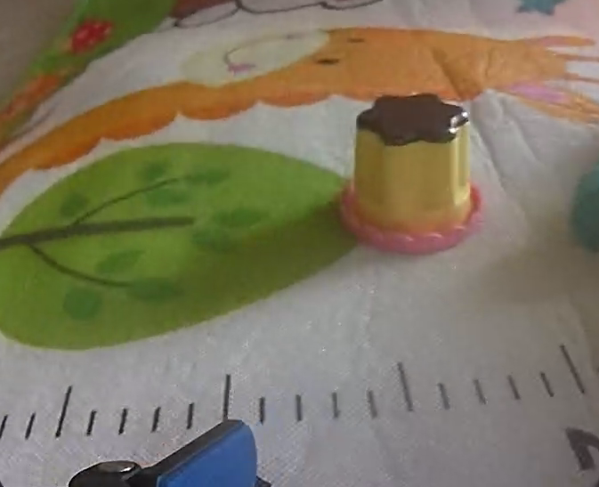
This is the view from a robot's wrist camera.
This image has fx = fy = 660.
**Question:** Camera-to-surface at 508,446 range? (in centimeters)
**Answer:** 16.1

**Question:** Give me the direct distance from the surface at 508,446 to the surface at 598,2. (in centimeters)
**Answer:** 44.4

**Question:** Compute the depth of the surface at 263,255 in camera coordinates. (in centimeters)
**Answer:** 24.0

